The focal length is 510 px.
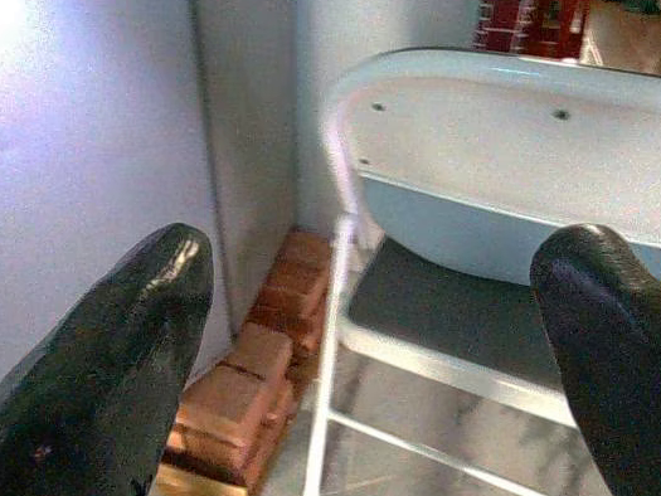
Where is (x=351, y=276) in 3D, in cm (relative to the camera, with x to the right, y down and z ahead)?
(2.8, 3.7, 67.2)

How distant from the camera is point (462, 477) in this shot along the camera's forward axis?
87.8 cm

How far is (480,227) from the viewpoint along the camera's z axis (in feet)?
1.812

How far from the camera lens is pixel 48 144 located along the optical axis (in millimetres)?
412

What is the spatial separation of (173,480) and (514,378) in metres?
0.594

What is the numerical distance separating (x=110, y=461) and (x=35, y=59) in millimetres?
412

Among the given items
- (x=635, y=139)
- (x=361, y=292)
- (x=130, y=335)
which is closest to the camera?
(x=130, y=335)

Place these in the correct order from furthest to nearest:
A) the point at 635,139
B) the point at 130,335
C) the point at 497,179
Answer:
the point at 497,179
the point at 635,139
the point at 130,335

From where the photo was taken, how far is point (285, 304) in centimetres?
94.5

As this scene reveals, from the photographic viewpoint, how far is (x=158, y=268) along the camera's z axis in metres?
0.081

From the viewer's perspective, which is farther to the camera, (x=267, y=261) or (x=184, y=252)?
(x=267, y=261)

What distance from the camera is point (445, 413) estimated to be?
0.963 meters

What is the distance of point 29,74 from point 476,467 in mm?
810

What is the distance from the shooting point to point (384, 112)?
0.444 metres

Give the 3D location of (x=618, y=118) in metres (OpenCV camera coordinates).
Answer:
(0.203, -0.091, 0.350)

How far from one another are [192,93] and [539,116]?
0.385m

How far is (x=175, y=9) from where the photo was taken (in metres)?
0.520

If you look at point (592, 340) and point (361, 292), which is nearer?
point (592, 340)

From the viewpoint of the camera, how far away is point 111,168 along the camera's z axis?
19.10 inches

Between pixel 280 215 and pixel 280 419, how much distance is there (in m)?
0.370

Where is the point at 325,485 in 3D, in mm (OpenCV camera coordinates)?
(-8, 406, 870)

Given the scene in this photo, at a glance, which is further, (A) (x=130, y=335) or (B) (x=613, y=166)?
(B) (x=613, y=166)

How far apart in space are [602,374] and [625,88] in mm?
323
